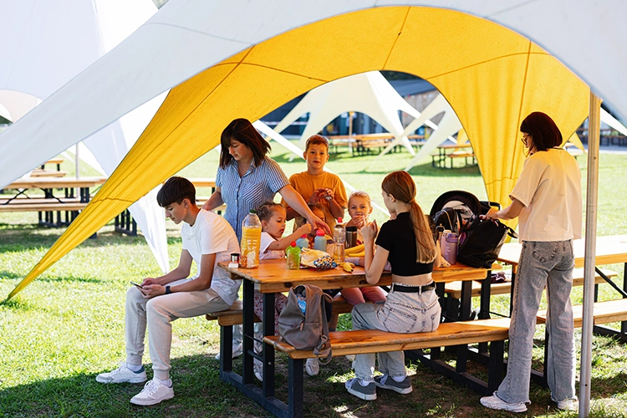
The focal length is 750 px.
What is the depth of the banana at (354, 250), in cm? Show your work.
Edges: (345, 251), (364, 250)
Physical size ≈ 12.3 cm
Size in the image = √((364 - 345)² + (251 - 250)²) = 19 px
Distance from the camera = focal length × physical size / size in the image = 750 × 12.3 / 19 = 485.5 cm
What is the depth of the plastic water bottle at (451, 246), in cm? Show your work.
Edges: (451, 232), (450, 264)
Physical size ≈ 20.5 cm
Size in the image = √((451 - 450)² + (264 - 232)²) = 32 px
Distance from the camera = focal length × physical size / size in the image = 750 × 20.5 / 32 = 480.5 cm
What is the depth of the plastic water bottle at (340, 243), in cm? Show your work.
Edges: (339, 221), (338, 264)
Physical size ≈ 26.6 cm
Size in the image = √((339 - 338)² + (264 - 221)²) = 43 px
Distance from the camera = focal length × physical size / size in the image = 750 × 26.6 / 43 = 464.0 cm
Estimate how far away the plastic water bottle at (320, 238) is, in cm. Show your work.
Edges: (321, 228), (319, 250)
Physical size ≈ 13.6 cm
Size in the image = √((321 - 319)² + (250 - 228)²) = 22 px
Distance from the camera = focal length × physical size / size in the image = 750 × 13.6 / 22 = 463.6 cm
